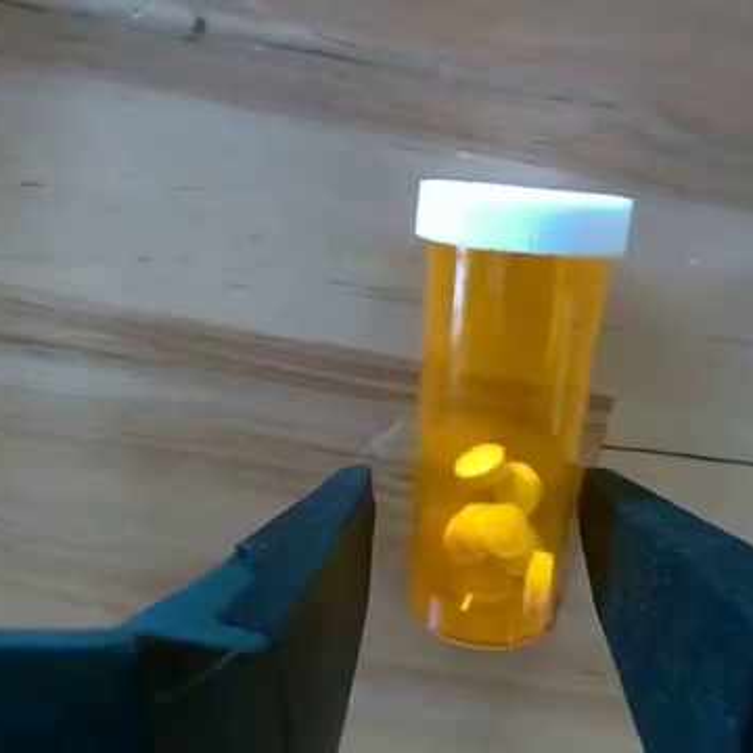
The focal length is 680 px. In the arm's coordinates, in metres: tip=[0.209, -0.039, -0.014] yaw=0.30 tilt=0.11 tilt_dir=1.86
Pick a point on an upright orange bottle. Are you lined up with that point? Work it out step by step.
Upright orange bottle: at (511, 419)
Where the gripper would land: (489, 500)
Gap right in the image ≈ 0.002 m
Gap up in the image ≈ 0.017 m
Image right, in the arm's axes = (cos(yaw), sin(yaw)) = (cos(0.30), sin(0.30)) = (0.955, 0.296)
Image up, in the arm's axes = (-sin(yaw), cos(yaw)) = (-0.296, 0.955)
Move = gap right × image right + gap up × image up = 0.002 × (0.955, 0.296) + 0.017 × (-0.296, 0.955) = (-0.003, 0.017) m
Target = tip + move = (0.209, -0.039) + (-0.003, 0.017) = (0.206, -0.022) m
Distance to move = √((-0.003)² + 0.017²) = 0.017 m
Lined up (within 0.02 m)? 0.017 < 0.02, so yes
